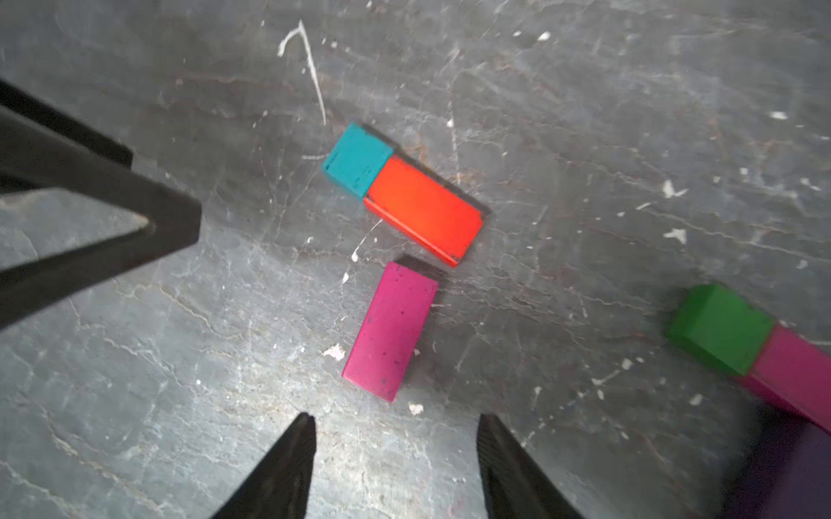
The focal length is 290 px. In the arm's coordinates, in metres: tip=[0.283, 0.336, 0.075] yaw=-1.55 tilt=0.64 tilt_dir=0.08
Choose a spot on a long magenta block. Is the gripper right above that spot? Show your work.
Long magenta block: at (390, 331)
Spot straight below the gripper: (407, 381)
Offset right in the image ≈ -0.008 m
Offset up in the image ≈ 0.025 m
Image right, in the arm's axes = (cos(yaw), sin(yaw)) = (cos(-1.55), sin(-1.55)) = (0.021, -1.000)
Image up, in the arm's axes = (-sin(yaw), cos(yaw)) = (1.000, 0.021)
Move = offset right × image right + offset up × image up = -0.008 × (0.021, -1.000) + 0.025 × (1.000, 0.021) = (0.025, 0.009) m
Target = tip + move = (0.283, 0.336) + (0.025, 0.009) = (0.308, 0.345) m
Length of the move = √(0.025² + 0.009²) = 0.027 m
Lined up (within 0.02 m)? 0.027 ≥ 0.02, so no
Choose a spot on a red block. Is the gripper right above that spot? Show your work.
Red block: at (425, 210)
Spot straight below the gripper: (407, 381)
Offset right in the image ≈ 0.010 m
Offset up in the image ≈ 0.083 m
Image right, in the arm's axes = (cos(yaw), sin(yaw)) = (cos(-1.55), sin(-1.55)) = (0.021, -1.000)
Image up, in the arm's axes = (-sin(yaw), cos(yaw)) = (1.000, 0.021)
Move = offset right × image right + offset up × image up = 0.010 × (0.021, -1.000) + 0.083 × (1.000, 0.021) = (0.083, -0.008) m
Target = tip + move = (0.283, 0.336) + (0.083, -0.008) = (0.366, 0.328) m
Length of the move = √(0.083² + (-0.008)²) = 0.083 m
Lined up (within 0.02 m)? 0.083 ≥ 0.02, so no
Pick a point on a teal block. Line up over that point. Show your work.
Teal block: at (358, 158)
Spot straight below the gripper: (407, 381)
Offset right in the image ≈ -0.026 m
Offset up in the image ≈ 0.111 m
Image right, in the arm's axes = (cos(yaw), sin(yaw)) = (cos(-1.55), sin(-1.55)) = (0.021, -1.000)
Image up, in the arm's axes = (-sin(yaw), cos(yaw)) = (1.000, 0.021)
Move = offset right × image right + offset up × image up = -0.026 × (0.021, -1.000) + 0.111 × (1.000, 0.021) = (0.110, 0.028) m
Target = tip + move = (0.283, 0.336) + (0.110, 0.028) = (0.393, 0.364) m
Length of the move = √(0.110² + 0.028²) = 0.114 m
Lined up already (within 0.02 m)? 0.114 ≥ 0.02, so no
